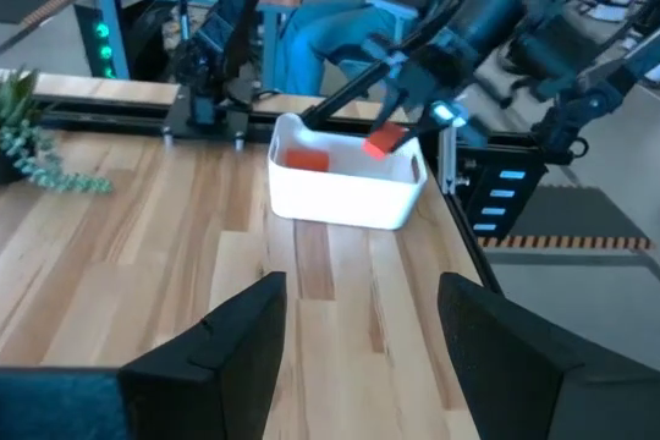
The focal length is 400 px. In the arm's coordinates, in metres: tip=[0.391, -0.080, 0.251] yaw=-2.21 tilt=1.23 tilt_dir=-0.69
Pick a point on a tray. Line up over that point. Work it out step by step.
Tray: at (344, 188)
Going straight down, the gripper lands: below the image
Offset right in the image: about 0.027 m
Offset up in the image: about 0.321 m
Image right, in the arm's axes = (cos(yaw), sin(yaw)) = (cos(-2.21), sin(-2.21)) = (-0.597, -0.803)
Image up, in the arm's axes = (-sin(yaw), cos(yaw)) = (0.803, -0.597)
Move = offset right * image right + offset up * image up = 0.027 * (-0.597, -0.803) + 0.321 * (0.803, -0.597) = (0.242, -0.213) m
Target = tip + move = (0.391, -0.080) + (0.242, -0.213) = (0.633, -0.293) m
Distance to move = sqrt(0.242^2 + (-0.213)^2) = 0.322 m
Already lined up (within 0.02 m)? 0.322 >= 0.02, so no
